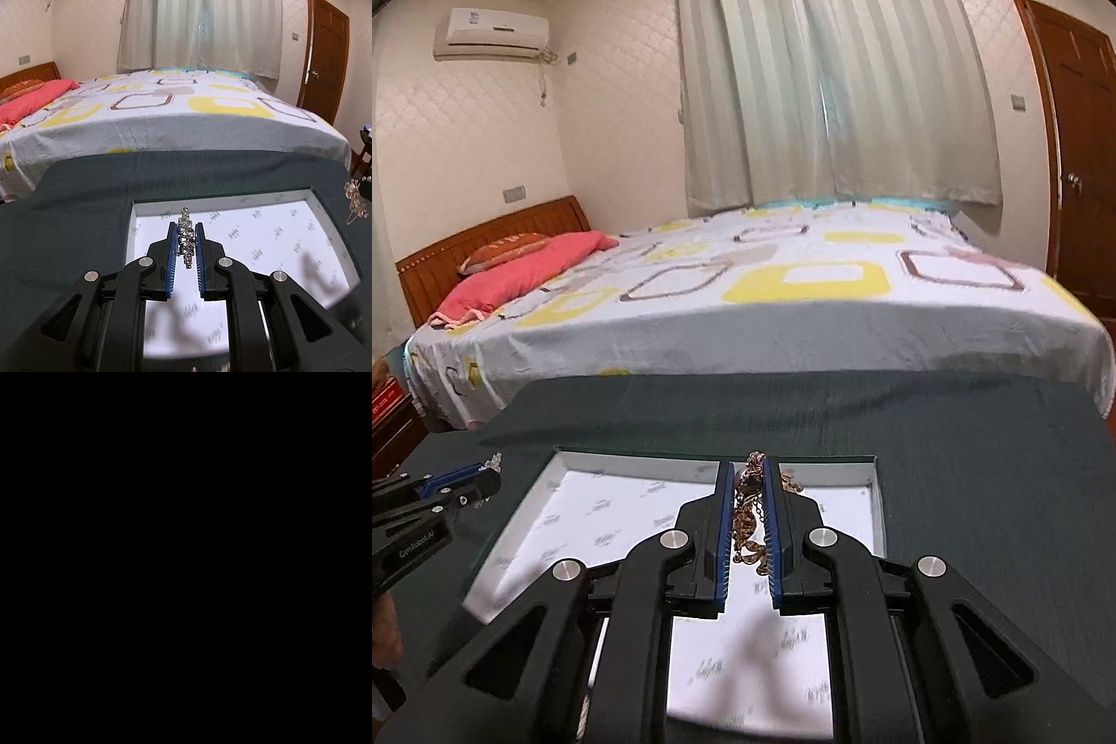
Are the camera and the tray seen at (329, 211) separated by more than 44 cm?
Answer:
No
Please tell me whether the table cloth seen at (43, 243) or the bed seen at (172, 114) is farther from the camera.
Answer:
The bed
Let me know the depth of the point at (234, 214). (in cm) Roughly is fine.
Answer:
About 28 cm
